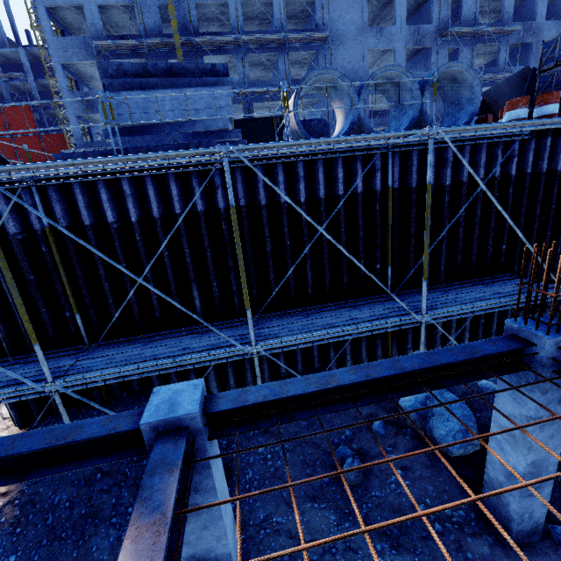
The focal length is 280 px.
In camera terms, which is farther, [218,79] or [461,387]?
[218,79]

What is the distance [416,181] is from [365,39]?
2930 centimetres

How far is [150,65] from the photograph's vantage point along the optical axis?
9000mm

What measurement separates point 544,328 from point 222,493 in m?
4.85

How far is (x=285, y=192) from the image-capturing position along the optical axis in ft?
22.5

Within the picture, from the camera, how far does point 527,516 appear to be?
15.0 ft

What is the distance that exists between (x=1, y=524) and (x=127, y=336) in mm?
3909

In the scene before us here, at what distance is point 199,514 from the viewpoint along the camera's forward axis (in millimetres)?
3381

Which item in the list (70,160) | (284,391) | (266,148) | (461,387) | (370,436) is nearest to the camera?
(284,391)

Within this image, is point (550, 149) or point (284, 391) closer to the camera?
point (284, 391)

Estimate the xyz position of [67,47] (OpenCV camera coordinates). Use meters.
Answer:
(-18.02, -19.73, 23.78)

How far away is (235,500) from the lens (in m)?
2.33

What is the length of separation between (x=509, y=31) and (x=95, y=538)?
1846 inches

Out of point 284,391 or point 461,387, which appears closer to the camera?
point 284,391

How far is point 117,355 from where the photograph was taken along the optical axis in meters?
6.35

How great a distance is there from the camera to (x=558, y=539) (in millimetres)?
4836

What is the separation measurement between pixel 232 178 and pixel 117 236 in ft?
9.77

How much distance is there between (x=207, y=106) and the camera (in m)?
8.92

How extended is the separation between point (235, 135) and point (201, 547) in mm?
10208

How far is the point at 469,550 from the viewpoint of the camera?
15.0 feet

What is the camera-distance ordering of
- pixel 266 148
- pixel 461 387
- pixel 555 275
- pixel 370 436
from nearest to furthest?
pixel 266 148 < pixel 370 436 < pixel 461 387 < pixel 555 275

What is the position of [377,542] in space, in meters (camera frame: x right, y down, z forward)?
(1.62, 4.38, 4.69)

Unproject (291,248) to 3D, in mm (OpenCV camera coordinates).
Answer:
(285, -832, 7293)
